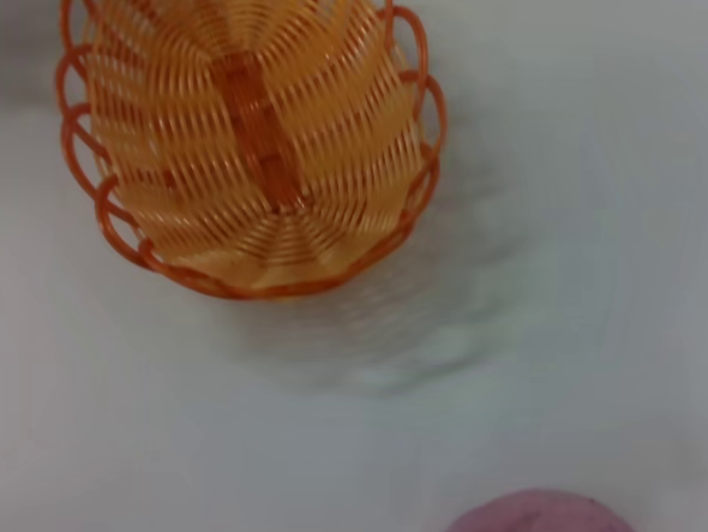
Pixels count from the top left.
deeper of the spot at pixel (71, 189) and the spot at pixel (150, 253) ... the spot at pixel (71, 189)
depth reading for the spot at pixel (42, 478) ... 24.1 centimeters
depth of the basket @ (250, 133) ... 28.2 centimeters
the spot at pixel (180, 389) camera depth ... 25.1 centimeters
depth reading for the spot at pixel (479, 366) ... 24.8 centimeters
